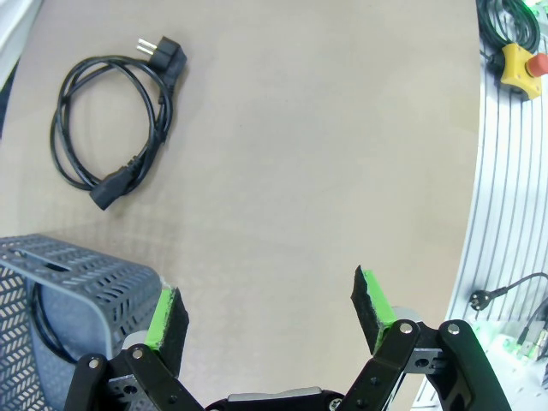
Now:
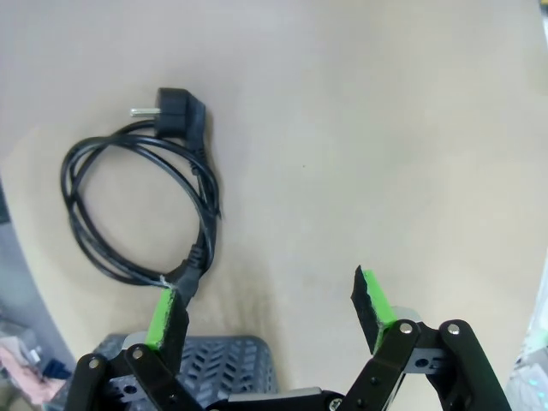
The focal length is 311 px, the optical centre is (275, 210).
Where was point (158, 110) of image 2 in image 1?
[155, 47]
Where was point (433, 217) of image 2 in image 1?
[338, 202]
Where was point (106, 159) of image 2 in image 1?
[104, 79]
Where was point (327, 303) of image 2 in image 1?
[224, 254]
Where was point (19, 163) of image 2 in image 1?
[38, 65]
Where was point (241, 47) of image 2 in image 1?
[229, 32]
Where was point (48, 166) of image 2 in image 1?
[58, 74]
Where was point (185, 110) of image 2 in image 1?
[173, 53]
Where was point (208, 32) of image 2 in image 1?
[211, 16]
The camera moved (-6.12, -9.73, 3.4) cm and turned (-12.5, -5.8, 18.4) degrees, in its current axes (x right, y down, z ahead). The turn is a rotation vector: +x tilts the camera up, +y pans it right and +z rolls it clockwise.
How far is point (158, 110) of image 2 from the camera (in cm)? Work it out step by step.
In image 1: (155, 47)
Lens distortion: too large to triangulate
Depth by eye ≈ 19.7 cm
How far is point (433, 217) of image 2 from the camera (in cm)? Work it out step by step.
In image 1: (338, 202)
Lens distortion: too large to triangulate
Depth by eye ≈ 23.9 cm
